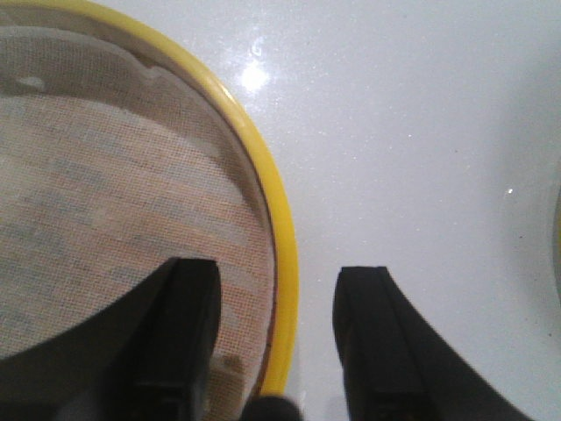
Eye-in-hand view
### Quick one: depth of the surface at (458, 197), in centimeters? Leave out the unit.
21.7

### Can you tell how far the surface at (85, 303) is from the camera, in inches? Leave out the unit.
7.0

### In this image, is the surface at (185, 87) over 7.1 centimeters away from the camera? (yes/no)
Yes.

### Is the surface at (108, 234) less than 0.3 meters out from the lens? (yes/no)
Yes.

